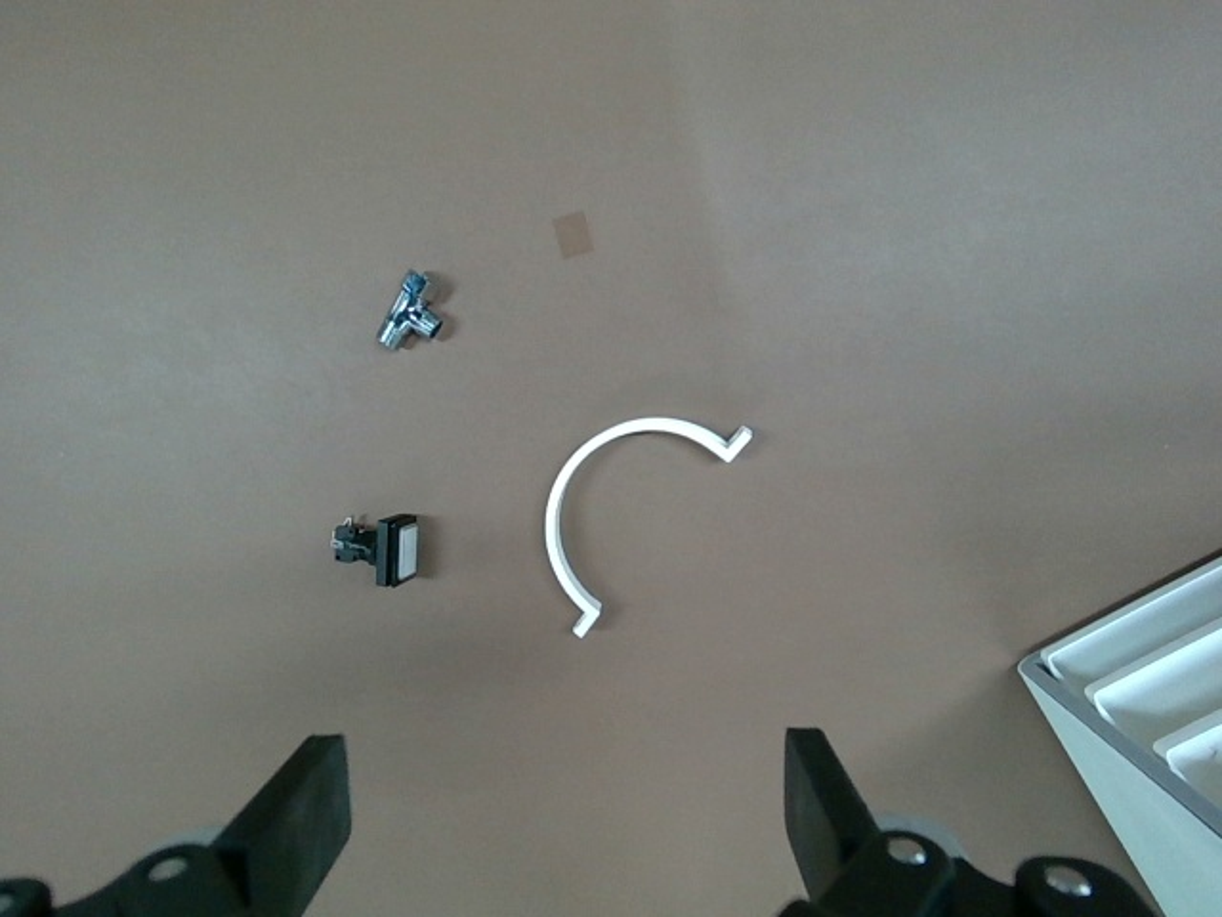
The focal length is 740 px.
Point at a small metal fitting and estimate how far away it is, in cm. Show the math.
Location: (409, 316)
Edge pixels: (393, 304), (440, 327)
Size in pixels = sqrt((440 - 393)^2 + (327 - 304)^2) = 52 px
Physical size: about 3.7 cm
Distance = focal length * physical size / size in pixels = 740 * 3.7 / 52 = 52.7 cm
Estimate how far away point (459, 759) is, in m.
0.59
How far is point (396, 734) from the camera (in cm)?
59.2
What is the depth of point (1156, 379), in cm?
52.4
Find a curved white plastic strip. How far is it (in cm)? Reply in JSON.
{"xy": [728, 449], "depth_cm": 52.9}
